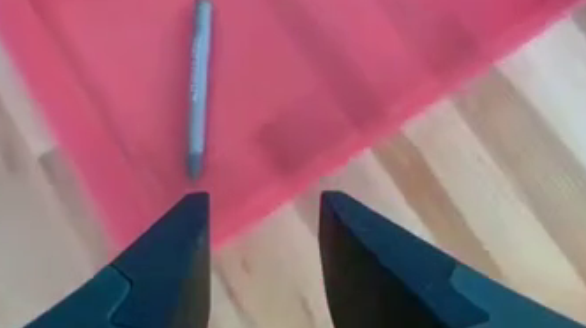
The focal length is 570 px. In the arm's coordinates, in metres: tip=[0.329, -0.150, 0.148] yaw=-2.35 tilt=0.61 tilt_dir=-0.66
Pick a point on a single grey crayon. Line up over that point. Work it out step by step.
Single grey crayon: at (198, 87)
Spot straight below the gripper: (270, 242)
Offset right in the image ≈ -0.033 m
Offset up in the image ≈ 0.070 m
Image right, in the arm's axes = (cos(yaw), sin(yaw)) = (cos(-2.35), sin(-2.35)) = (-0.703, -0.711)
Image up, in the arm's axes = (-sin(yaw), cos(yaw)) = (0.711, -0.703)
Move = offset right * image right + offset up * image up = -0.033 * (-0.703, -0.711) + 0.070 * (0.711, -0.703) = (0.073, -0.026) m
Target = tip + move = (0.329, -0.150) + (0.073, -0.026) = (0.402, -0.176) m
Distance to move = sqrt(0.073^2 + (-0.026)^2) = 0.077 m
Lined up already (within 0.02 m)? 0.077 >= 0.02, so no
